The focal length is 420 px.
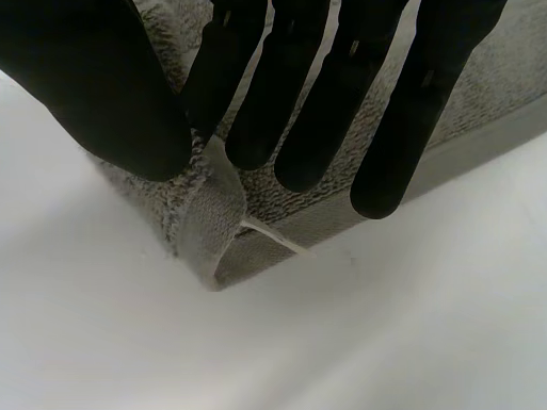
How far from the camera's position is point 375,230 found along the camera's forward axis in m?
0.233

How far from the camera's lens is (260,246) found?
0.216 meters

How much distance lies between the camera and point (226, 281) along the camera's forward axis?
21.1 centimetres

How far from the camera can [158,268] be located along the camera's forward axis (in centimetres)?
20.4

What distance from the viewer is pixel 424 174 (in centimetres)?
24.6

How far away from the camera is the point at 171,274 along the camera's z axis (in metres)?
0.206

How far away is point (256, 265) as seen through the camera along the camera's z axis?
0.215m
